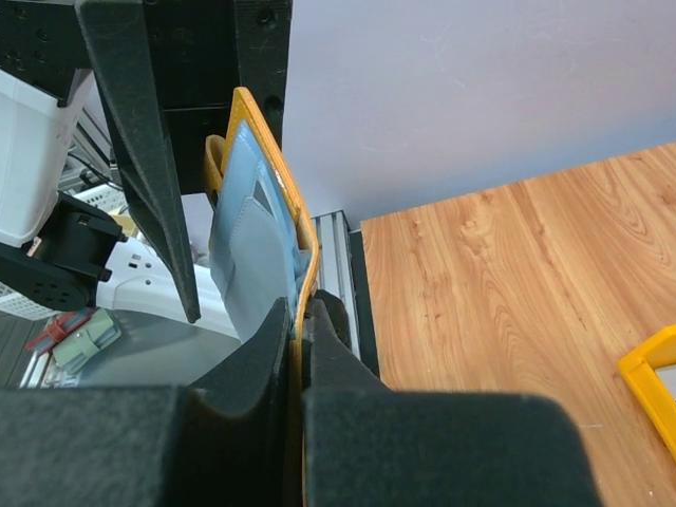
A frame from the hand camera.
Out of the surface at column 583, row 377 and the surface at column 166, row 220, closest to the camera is the surface at column 166, row 220.
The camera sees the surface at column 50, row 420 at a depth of 3.2 centimetres.
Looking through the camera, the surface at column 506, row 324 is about 57.6 centimetres away.
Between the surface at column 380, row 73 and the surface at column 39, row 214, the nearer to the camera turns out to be the surface at column 39, row 214.
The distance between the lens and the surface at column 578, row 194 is 67.6 centimetres.
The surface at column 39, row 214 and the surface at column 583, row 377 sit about 55.9 centimetres from each other.
